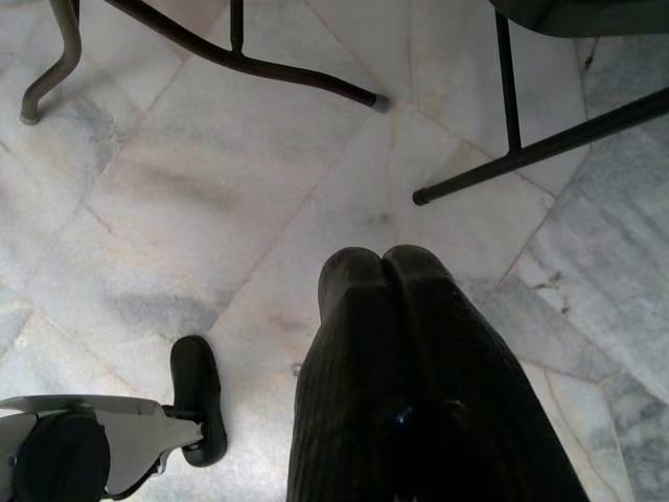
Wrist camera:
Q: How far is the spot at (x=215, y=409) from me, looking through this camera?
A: Approximately 25.0 in.
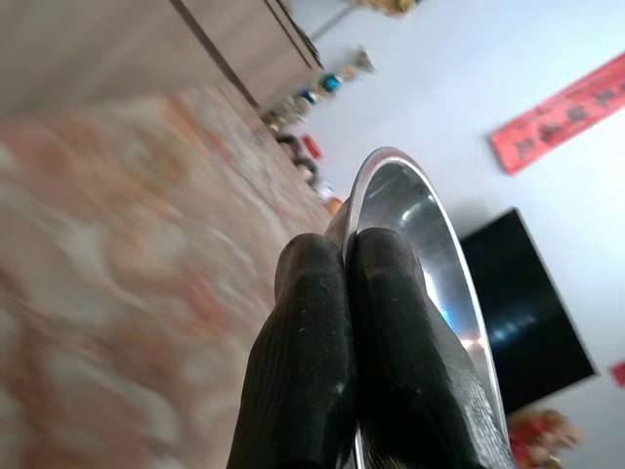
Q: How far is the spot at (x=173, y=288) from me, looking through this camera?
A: Approximately 10.6 in.
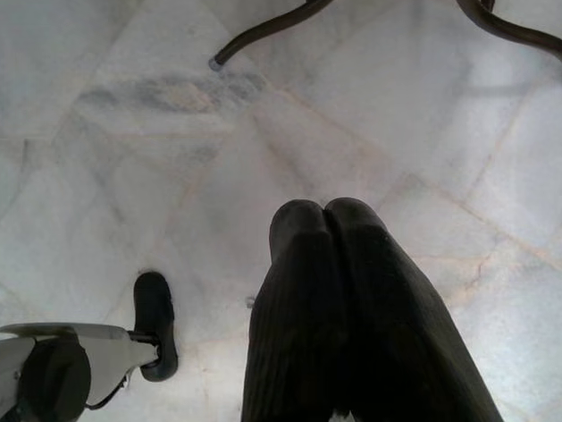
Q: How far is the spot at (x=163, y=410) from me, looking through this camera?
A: Approximately 26.0 in.
